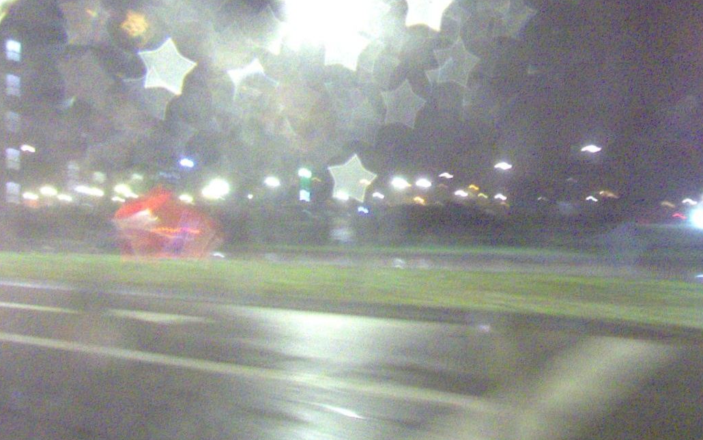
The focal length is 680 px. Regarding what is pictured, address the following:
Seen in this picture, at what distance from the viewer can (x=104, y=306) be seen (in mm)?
10837

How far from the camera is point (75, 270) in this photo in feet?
53.1

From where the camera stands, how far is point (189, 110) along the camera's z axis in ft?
96.0

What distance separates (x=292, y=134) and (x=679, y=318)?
24648 mm

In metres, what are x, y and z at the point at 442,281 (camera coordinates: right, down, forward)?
(1.62, 1.05, 11.96)

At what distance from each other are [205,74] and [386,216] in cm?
4262

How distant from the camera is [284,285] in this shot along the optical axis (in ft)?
37.9

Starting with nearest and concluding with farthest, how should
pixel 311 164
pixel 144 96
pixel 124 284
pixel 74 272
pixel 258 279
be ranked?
pixel 144 96 → pixel 124 284 → pixel 258 279 → pixel 74 272 → pixel 311 164

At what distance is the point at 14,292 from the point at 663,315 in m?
11.2

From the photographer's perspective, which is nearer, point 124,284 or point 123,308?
point 123,308

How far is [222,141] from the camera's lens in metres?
33.5

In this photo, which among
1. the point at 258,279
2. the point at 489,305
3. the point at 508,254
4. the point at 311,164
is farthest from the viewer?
the point at 311,164

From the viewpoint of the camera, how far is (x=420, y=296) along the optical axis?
990 cm

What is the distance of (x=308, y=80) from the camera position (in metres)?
31.3

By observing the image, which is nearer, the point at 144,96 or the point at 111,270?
the point at 144,96

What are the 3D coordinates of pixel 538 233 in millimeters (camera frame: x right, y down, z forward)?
(8678, 596, 31032)

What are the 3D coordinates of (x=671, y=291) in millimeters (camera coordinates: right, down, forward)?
(4709, 1015, 9753)

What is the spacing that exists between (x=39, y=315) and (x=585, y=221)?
56.1m

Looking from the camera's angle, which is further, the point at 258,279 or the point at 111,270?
the point at 111,270

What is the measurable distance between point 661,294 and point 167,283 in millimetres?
8181

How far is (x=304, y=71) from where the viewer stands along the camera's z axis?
102 feet

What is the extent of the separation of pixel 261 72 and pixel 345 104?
3.97 metres

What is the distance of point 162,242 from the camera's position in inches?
1134
